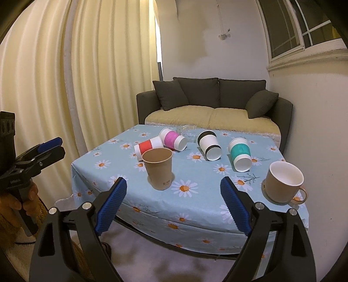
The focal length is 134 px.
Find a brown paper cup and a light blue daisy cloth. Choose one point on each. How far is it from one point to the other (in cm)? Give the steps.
Brown paper cup: pixel (158, 168), depth ≈ 28.3 cm
Light blue daisy cloth: pixel (196, 208), depth ≈ 25.8 cm
Offset in the image plane ≈ 11.7 cm
Depth offset = 28.3 - 25.8 = 2.5 cm
Straight-line distance = sqrt(offset in the image plane^2 + depth offset^2) = sqrt(11.7^2 + 2.5^2) = 12.0 cm
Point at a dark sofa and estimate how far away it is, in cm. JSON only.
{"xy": [213, 101], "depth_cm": 138.6}
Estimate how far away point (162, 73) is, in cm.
185.3
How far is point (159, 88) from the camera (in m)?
1.229
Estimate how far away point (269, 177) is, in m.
0.239
